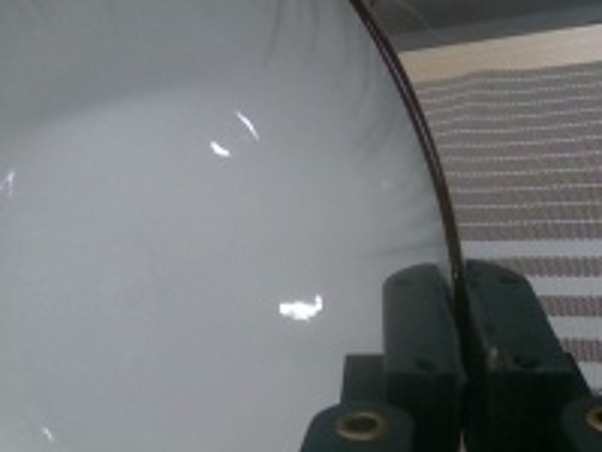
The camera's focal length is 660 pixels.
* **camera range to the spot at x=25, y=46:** 6.9 inches
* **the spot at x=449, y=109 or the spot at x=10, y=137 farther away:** the spot at x=449, y=109
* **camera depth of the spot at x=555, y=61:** 16.1 inches
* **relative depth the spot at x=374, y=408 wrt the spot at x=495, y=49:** -14.8 inches
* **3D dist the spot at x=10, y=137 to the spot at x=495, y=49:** 13.8 inches
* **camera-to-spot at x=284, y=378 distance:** 6.2 inches
